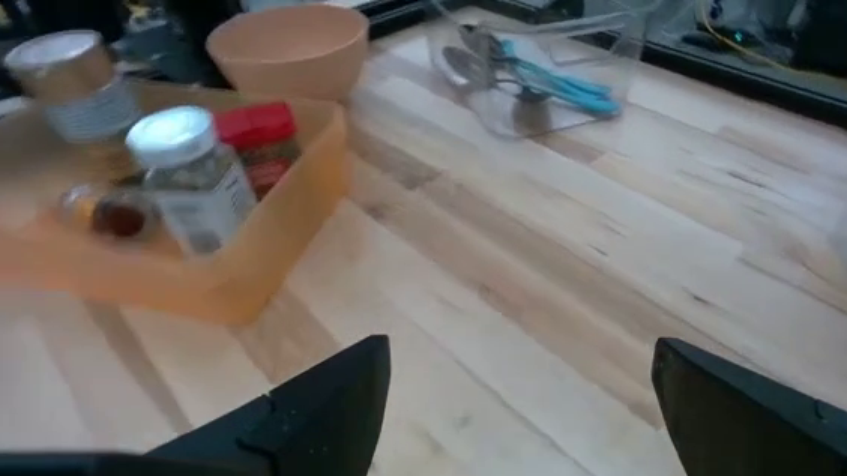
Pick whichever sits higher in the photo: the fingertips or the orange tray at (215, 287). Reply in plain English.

In the photo, the orange tray at (215, 287) appears higher than the fingertips.

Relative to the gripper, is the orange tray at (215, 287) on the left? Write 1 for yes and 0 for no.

1

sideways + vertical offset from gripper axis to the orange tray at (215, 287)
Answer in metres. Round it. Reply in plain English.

To line the gripper up with the orange tray at (215, 287) in its own frame, it should move 0.17m to the left and 0.05m down.

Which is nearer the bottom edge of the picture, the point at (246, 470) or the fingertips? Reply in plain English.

The point at (246, 470) is closer to the bottom edge than the fingertips.

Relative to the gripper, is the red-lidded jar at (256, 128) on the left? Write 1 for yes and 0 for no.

1

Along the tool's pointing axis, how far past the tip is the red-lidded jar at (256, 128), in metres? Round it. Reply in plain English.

The along-axis distance from the fingertips to the red-lidded jar at (256, 128) works out to 0.25m.

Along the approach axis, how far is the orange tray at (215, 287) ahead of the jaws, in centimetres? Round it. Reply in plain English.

Counting only the direction the gripper points, the orange tray at (215, 287) is ahead of the jaw tips by 17cm.

